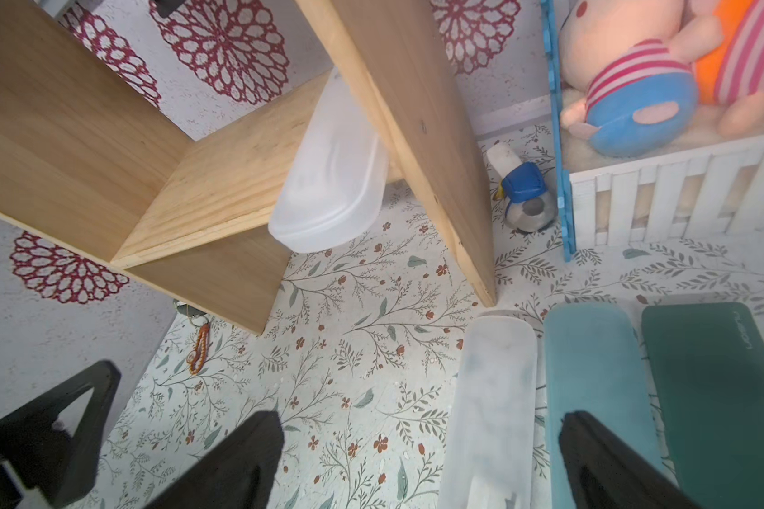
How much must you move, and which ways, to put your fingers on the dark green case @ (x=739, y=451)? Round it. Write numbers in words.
Right: eight inches; down: four inches; forward: three inches
